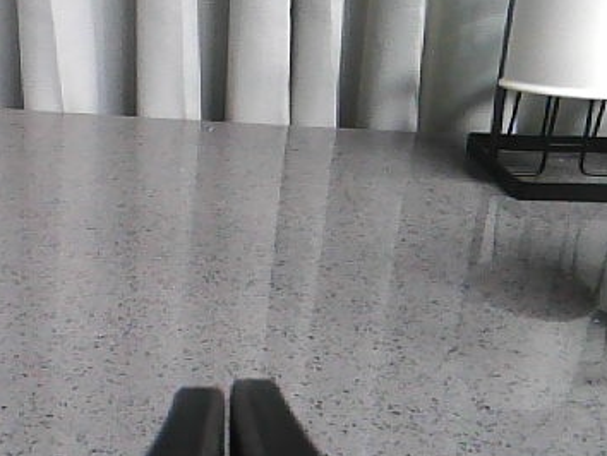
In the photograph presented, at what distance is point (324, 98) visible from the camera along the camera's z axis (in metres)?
0.772

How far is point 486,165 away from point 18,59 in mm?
431

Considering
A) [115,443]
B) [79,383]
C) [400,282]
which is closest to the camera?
[115,443]

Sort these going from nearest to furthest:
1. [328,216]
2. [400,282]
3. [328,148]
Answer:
[400,282]
[328,216]
[328,148]

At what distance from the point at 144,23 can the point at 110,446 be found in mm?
512

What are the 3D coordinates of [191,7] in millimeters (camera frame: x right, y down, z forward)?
(-99, -194, 736)

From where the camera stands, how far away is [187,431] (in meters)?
0.100

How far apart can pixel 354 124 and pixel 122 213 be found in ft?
1.055

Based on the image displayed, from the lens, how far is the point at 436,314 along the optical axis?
428mm

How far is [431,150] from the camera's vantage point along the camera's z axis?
0.715 metres

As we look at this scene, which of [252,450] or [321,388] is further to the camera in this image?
[321,388]

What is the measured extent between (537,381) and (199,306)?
0.529 feet

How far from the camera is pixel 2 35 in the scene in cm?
75.9

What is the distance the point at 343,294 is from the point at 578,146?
13.05 inches

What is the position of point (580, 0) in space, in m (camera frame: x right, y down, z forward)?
(0.175, -0.144, 0.553)

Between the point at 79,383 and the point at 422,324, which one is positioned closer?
the point at 79,383

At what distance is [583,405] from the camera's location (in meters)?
0.359

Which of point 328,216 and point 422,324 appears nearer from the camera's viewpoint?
point 422,324

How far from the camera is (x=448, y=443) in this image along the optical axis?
325mm

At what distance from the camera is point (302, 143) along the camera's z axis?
0.714m

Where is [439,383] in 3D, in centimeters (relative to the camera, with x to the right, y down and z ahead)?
(5.8, 6.7, 36.6)

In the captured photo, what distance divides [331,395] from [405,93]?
475mm

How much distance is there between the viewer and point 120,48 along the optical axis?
767mm
